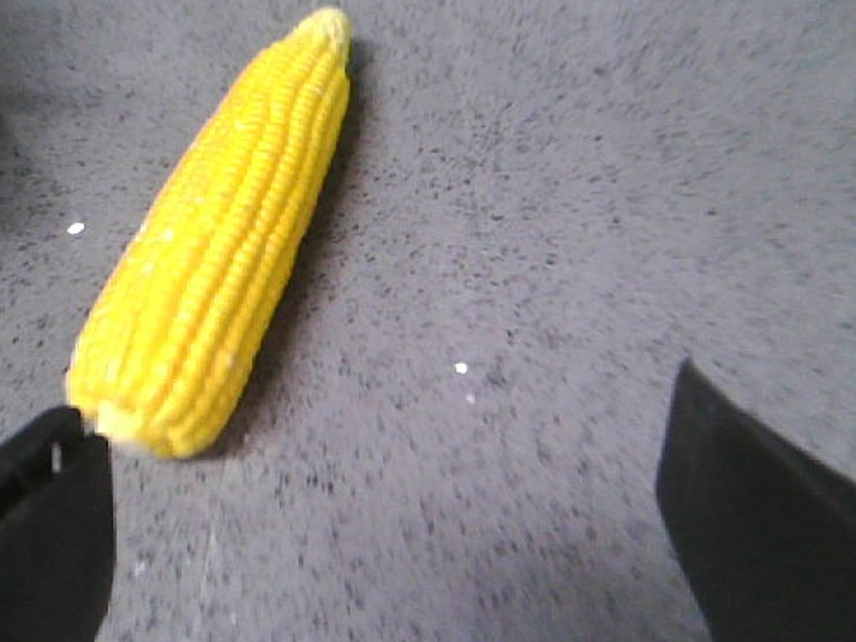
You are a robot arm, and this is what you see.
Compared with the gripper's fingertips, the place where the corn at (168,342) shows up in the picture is higher.
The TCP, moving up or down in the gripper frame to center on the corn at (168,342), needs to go 45 millimeters down.
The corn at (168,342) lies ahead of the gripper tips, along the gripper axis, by 117 millimeters.
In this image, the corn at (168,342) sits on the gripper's left.
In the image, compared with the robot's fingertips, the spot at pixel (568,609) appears lower.
